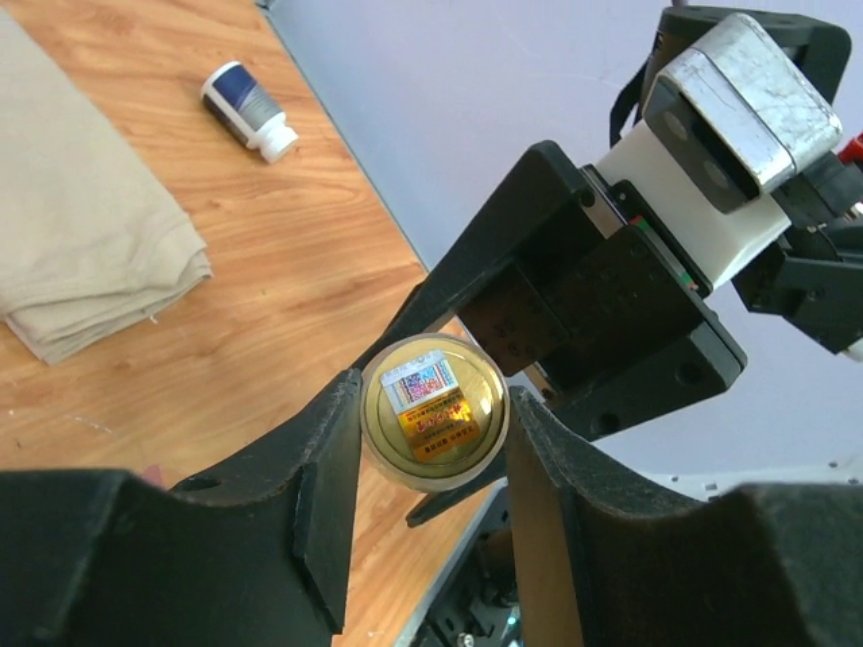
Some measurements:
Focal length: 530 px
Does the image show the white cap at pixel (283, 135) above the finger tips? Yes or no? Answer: Yes
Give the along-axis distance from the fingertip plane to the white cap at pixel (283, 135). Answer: About 38.9 centimeters
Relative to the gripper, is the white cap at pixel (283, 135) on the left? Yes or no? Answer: Yes
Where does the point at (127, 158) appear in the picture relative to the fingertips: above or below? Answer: Above
